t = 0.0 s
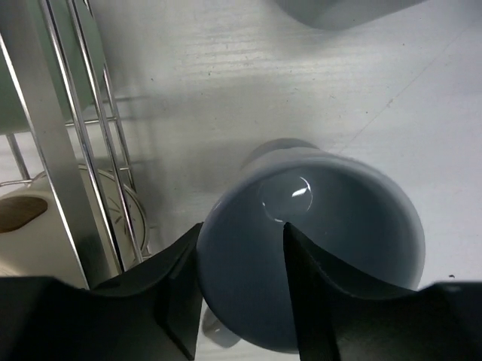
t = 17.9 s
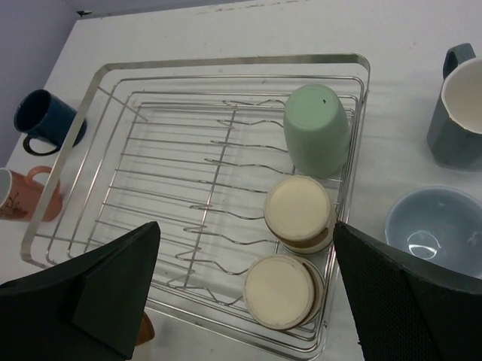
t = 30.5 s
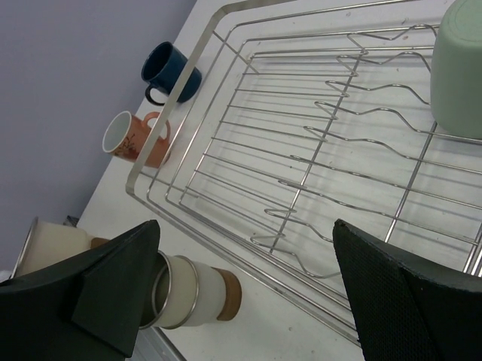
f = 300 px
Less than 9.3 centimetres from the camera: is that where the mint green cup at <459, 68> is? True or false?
false
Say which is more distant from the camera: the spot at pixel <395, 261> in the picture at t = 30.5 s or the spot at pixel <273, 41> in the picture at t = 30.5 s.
spot at pixel <273, 41> in the picture at t = 30.5 s
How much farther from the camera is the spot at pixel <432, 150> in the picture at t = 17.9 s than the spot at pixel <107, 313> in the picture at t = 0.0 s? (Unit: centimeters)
27.9
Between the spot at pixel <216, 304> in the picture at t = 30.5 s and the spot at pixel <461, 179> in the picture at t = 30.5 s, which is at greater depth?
spot at pixel <216, 304> in the picture at t = 30.5 s
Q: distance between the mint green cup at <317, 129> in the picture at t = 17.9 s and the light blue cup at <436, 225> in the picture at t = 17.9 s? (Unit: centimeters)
15.9
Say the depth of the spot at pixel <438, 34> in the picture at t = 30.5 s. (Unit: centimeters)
20.6
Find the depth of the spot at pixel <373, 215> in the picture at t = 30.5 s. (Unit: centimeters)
30.8
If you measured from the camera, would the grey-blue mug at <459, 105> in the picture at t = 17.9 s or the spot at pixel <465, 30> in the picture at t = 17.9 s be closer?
grey-blue mug at <459, 105> in the picture at t = 17.9 s
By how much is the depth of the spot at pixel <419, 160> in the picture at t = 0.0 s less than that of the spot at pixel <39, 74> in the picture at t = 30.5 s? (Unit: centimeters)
41.7
